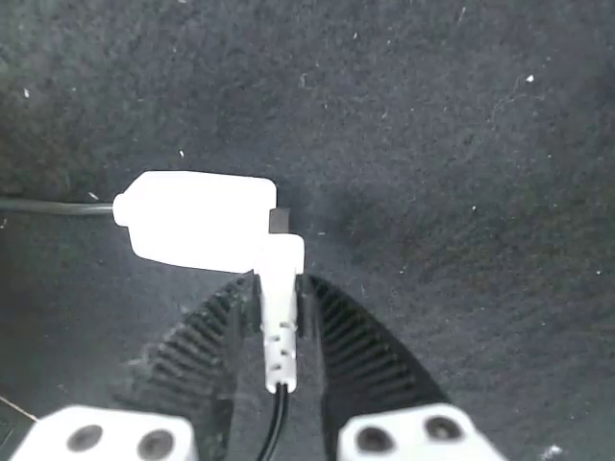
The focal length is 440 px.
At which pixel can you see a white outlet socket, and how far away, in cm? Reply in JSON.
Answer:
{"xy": [197, 221], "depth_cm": 14.2}

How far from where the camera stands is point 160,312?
0.617 feet

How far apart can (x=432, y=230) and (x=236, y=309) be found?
82 millimetres

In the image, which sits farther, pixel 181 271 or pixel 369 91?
pixel 181 271

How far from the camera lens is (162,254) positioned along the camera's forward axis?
15.1 cm

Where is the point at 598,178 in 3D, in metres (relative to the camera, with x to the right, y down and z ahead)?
(0.098, -0.015, 0.144)

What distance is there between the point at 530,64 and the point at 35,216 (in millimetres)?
178

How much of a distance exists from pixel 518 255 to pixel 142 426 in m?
0.140

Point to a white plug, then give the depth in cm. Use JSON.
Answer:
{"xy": [280, 327], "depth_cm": 12.5}

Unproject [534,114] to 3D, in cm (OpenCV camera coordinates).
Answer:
(7.1, -3.4, 13.5)

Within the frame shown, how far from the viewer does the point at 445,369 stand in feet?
0.639

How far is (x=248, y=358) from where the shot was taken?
0.196 metres

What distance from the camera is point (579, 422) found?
0.683 ft

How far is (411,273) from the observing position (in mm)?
169

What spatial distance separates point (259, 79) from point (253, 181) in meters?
0.032

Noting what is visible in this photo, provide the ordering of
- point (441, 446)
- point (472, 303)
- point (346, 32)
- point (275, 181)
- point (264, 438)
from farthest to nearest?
1. point (264, 438)
2. point (472, 303)
3. point (275, 181)
4. point (346, 32)
5. point (441, 446)

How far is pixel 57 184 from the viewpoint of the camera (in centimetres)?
15.8

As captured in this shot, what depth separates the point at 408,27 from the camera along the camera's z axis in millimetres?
124

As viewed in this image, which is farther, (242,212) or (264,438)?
(264,438)
